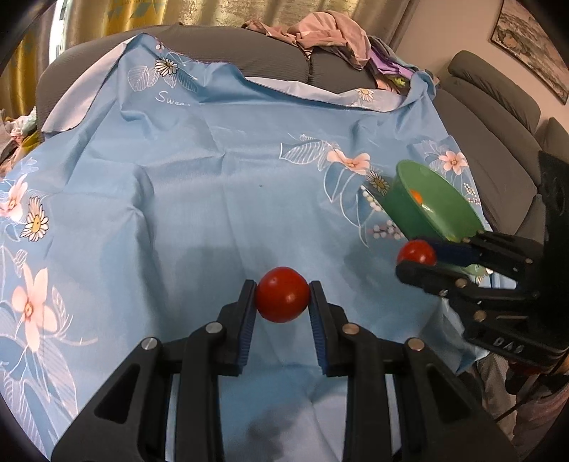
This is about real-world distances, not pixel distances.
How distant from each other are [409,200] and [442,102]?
0.83m

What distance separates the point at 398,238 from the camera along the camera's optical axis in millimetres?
244

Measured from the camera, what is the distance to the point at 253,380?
139 millimetres

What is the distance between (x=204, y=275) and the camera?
18.5cm

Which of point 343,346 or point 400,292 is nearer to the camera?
point 343,346

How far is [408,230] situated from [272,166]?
7.87 inches

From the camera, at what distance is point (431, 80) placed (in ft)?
1.77

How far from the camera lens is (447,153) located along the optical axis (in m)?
0.59

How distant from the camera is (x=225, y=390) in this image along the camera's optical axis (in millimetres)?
127

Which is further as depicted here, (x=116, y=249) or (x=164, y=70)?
(x=164, y=70)

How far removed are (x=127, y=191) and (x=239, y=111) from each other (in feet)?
1.09

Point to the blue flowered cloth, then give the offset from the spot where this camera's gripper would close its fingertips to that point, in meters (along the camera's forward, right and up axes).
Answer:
(213, 199), offset (0.113, -0.083, 0.073)

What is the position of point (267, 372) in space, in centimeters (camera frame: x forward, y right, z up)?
(14.7, -1.4, -11.1)

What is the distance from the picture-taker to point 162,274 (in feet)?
0.56

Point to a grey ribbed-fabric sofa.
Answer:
(491, 117)

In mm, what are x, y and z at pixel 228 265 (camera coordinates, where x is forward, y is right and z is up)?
(199, -54, -31)

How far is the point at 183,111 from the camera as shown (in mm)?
340

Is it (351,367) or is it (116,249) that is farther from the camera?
(116,249)

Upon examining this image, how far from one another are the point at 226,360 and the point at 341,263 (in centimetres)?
18.9

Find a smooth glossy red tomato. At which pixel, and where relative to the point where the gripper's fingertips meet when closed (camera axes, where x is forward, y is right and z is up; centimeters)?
(282, 294), offset (-2.7, -0.1, 0.5)
